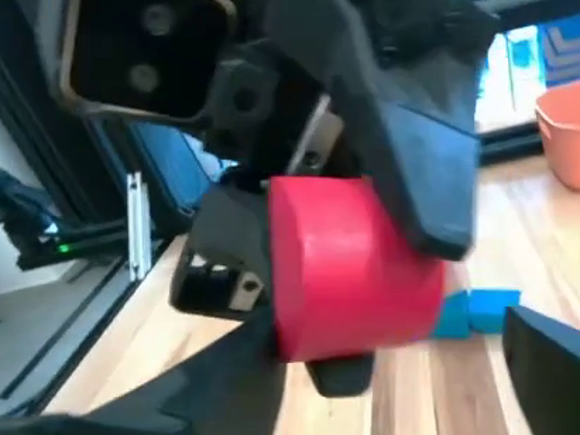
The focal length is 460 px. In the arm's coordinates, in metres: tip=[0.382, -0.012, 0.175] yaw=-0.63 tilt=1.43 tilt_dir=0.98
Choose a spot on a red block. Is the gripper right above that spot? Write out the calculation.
Red block: at (357, 287)
Spot straight below the gripper: (403, 324)
Offset right in the image ≈ -0.005 m
Offset up in the image ≈ -0.017 m (as if seen from straight overhead; perspective puts the point's pixel above the landing spot)
Image right, in the arm's axes = (cos(yaw), sin(yaw)) = (cos(-0.63), sin(-0.63)) = (0.808, -0.589)
Image up, in the arm's axes = (-sin(yaw), cos(yaw)) = (0.589, 0.808)
Move = offset right · image right + offset up · image up = -0.005 · (0.808, -0.589) + (-0.017) · (0.589, 0.808) = (-0.014, -0.011) m
New position = tip + move = (0.382, -0.012) + (-0.014, -0.011) = (0.368, -0.023) m
Distance to move = √((-0.014)² + (-0.011)²) = 0.018 m
Lined up (within 0.02 m)? 0.018 < 0.02, so yes
